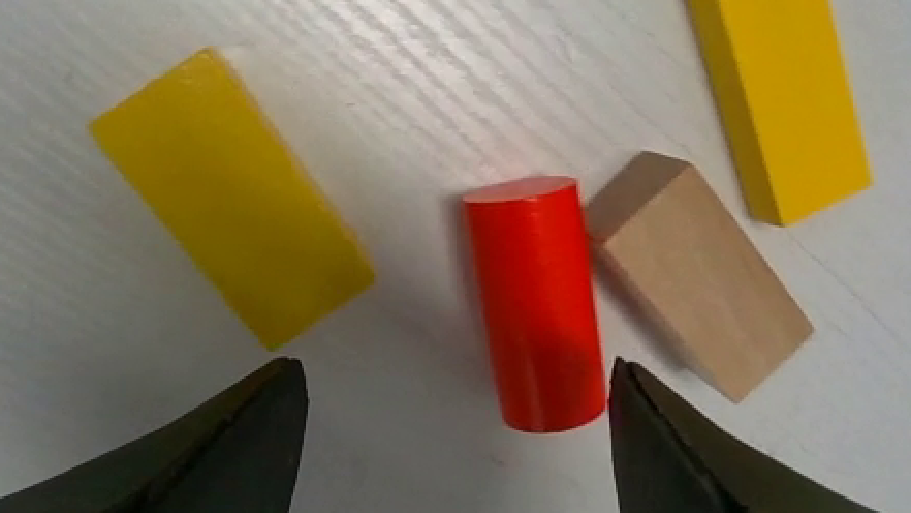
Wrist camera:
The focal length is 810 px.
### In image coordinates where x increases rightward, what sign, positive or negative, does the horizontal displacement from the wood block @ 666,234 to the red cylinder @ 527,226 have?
negative

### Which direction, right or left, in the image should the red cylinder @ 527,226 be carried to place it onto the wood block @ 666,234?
right

